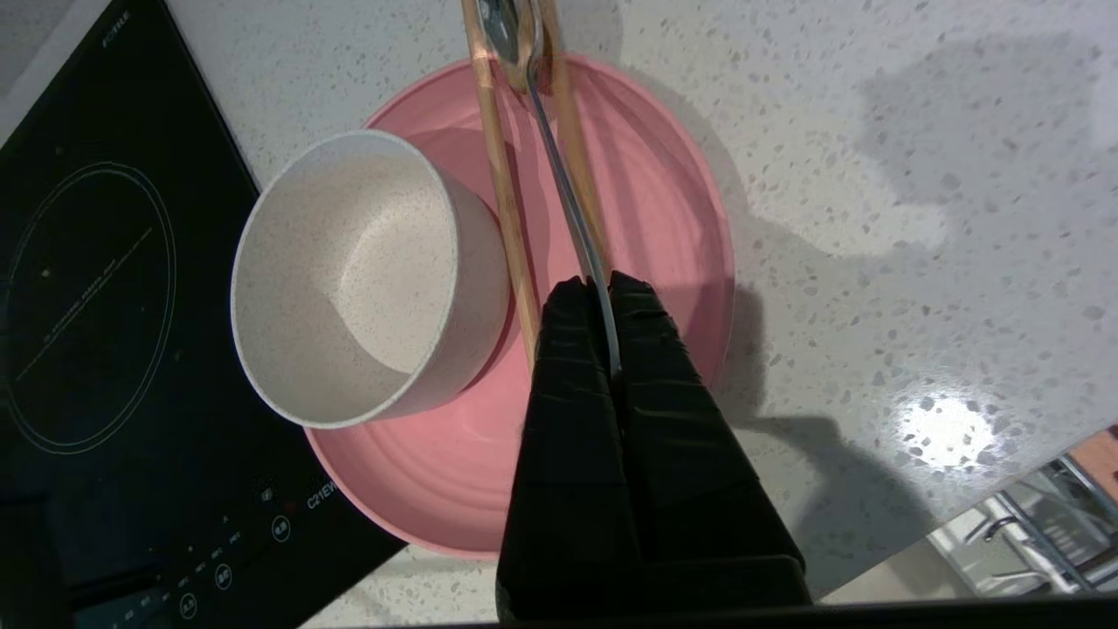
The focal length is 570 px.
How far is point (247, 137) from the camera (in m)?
0.329
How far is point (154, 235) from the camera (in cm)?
34.5
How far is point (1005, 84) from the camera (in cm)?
17.5
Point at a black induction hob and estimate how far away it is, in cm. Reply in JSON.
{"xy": [97, 349], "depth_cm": 35.5}
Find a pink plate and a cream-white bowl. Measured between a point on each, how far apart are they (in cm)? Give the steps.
Pink plate: pixel (646, 219), depth ≈ 22.0 cm
Cream-white bowl: pixel (349, 279), depth ≈ 27.3 cm
Offset in the image plane ≈ 13.6 cm
Depth offset = 27.3 - 22.0 = 5.3 cm
Distance = √(offset in the image plane² + depth offset²) = √(13.6² + 5.3²) = 14.6 cm
